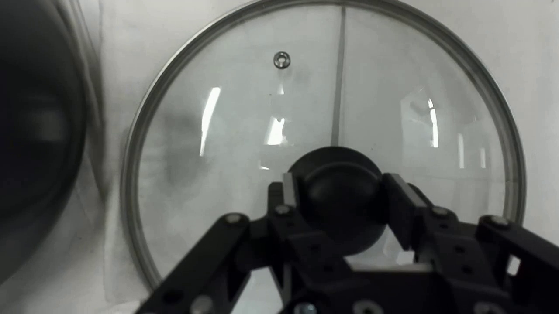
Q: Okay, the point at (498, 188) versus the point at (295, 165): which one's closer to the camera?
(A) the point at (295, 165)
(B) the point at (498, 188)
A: (A)
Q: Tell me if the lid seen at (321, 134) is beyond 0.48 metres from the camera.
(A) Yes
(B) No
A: (B)
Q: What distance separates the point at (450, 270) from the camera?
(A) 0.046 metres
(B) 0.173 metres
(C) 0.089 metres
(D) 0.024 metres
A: (C)
